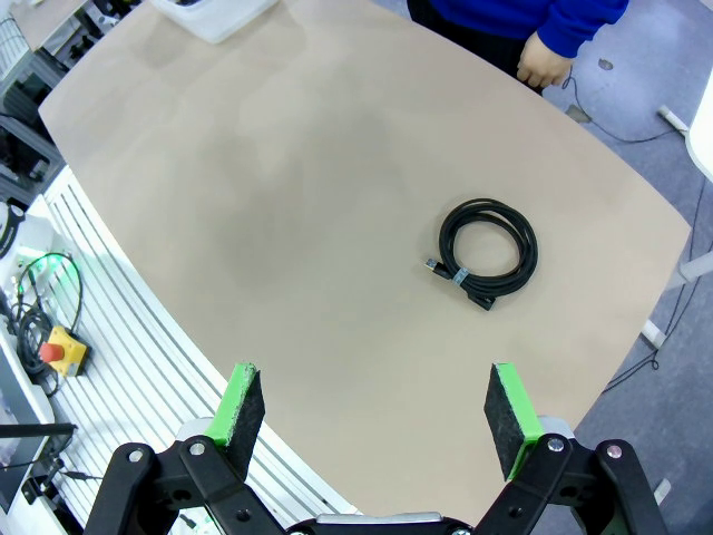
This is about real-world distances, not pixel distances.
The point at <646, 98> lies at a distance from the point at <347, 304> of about 187.2 cm.
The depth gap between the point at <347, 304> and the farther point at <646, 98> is 94.0 cm.
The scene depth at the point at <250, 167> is 56.0 cm.
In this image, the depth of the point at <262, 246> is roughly 52.8 cm.
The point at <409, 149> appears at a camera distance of 53.5 cm.
